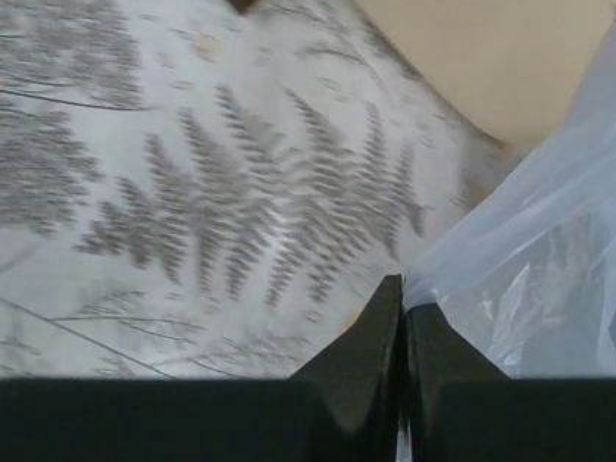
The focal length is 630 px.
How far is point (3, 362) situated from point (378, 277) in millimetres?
155

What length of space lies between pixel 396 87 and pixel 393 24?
0.034m

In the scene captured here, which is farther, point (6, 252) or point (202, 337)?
point (202, 337)

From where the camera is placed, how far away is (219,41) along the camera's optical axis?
28.1 centimetres

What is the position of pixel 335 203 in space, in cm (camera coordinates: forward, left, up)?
(30.0, -1.4, 1.3)

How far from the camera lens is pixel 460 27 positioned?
25.7cm

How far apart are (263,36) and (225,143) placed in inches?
2.08

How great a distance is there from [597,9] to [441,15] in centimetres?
7.8

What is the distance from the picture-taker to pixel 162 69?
0.272 m

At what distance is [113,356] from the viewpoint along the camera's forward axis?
0.865 feet

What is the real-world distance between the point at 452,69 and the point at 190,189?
13.0 centimetres

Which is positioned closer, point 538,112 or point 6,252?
point 6,252

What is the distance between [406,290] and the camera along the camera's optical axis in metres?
0.126

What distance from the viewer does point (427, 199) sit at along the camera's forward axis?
12.55 inches

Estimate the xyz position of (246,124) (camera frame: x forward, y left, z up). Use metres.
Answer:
(0.285, 0.026, 0.047)

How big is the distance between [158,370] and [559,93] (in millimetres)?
200

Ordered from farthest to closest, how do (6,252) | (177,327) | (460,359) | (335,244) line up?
(335,244), (177,327), (6,252), (460,359)

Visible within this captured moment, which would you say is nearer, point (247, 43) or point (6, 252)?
point (6, 252)

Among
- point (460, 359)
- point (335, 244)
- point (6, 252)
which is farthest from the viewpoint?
point (335, 244)

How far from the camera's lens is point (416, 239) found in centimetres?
31.6

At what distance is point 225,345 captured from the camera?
11.02 inches

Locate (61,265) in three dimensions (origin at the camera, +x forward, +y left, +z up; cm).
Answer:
(25.8, 9.1, -1.3)

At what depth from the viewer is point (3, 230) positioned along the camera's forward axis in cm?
25.1
